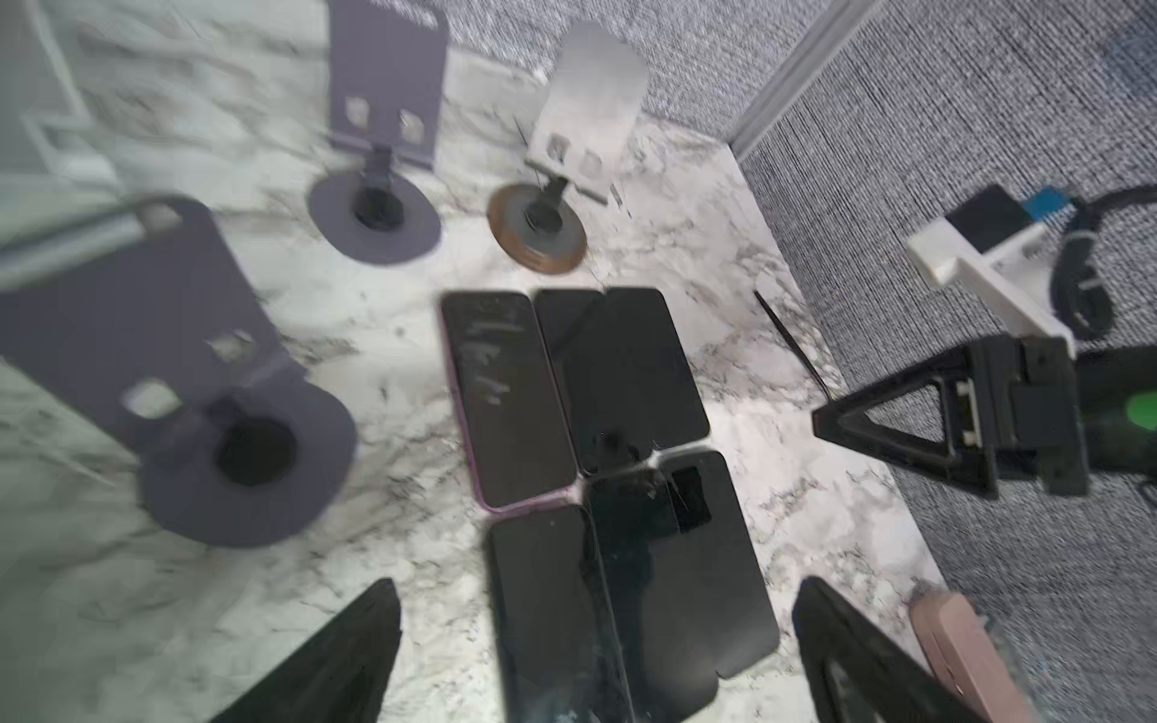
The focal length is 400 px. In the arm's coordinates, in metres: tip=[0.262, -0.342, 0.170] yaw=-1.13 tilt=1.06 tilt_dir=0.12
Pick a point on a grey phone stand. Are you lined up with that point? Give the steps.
Grey phone stand: pixel (134, 325)
Going straight down, the gripper lands at: (438, 610)
Offset right in the image ≈ -0.126 m
Offset up in the image ≈ 0.074 m
Image right, in the arm's axes = (cos(yaw), sin(yaw)) = (cos(-1.13), sin(-1.13)) = (0.427, -0.904)
Image up, in the arm's axes = (-sin(yaw), cos(yaw)) = (0.904, 0.427)
Move = offset right * image right + offset up * image up = -0.126 * (0.427, -0.904) + 0.074 * (0.904, 0.427) = (0.013, 0.146) m
Goal = tip + move = (0.262, -0.342) + (0.013, 0.146) = (0.275, -0.196) m
Length of the move = sqrt(0.013^2 + 0.146^2) = 0.147 m
Lined up (within 0.02 m)? 0.147 >= 0.02, so no
